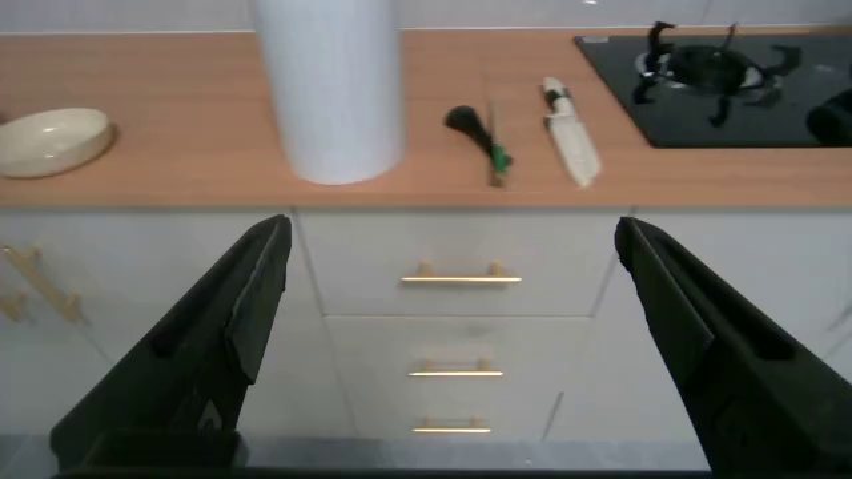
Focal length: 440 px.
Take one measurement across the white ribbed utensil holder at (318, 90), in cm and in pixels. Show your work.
Actual size: about 12.9 cm
Opposite edges: (271, 94), (403, 85)
Size in the image = sqrt((403 - 271)^2 + (94 - 85)^2) = 132 px
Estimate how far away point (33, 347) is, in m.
0.72
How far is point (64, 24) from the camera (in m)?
0.88
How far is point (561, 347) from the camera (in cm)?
65.7
